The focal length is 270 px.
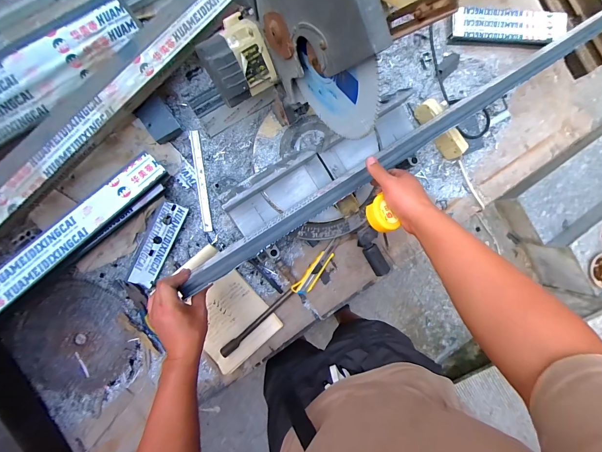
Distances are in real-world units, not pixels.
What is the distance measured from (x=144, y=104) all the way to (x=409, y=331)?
152.1 centimetres

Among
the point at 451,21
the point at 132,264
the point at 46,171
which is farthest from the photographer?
the point at 451,21

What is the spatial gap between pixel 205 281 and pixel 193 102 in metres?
0.402

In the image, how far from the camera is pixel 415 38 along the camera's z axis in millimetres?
718

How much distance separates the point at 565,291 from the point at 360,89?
1787 millimetres

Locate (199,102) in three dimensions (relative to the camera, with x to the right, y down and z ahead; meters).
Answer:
(-0.228, -0.278, 0.623)

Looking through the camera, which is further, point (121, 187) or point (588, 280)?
point (588, 280)

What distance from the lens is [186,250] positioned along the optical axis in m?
0.659

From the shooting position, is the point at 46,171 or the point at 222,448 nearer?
the point at 46,171

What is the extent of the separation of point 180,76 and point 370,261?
61.8cm

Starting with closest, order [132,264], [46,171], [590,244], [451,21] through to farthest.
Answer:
[46,171] → [132,264] → [451,21] → [590,244]

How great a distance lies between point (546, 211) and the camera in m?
1.404

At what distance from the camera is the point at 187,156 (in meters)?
0.643

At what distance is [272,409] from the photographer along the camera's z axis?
0.634 meters

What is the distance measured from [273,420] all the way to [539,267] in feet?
5.459

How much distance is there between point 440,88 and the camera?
730 mm

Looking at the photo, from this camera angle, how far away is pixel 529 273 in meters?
1.549

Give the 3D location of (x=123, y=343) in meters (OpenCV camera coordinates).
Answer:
(-0.419, 0.278, 0.646)

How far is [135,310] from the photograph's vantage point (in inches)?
25.17

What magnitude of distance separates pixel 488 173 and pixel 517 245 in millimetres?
1086

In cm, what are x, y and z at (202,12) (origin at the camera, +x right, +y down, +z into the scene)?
(-19.6, -42.5, 55.1)

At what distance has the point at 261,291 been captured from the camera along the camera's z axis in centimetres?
67.8

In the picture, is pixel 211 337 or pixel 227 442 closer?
pixel 211 337
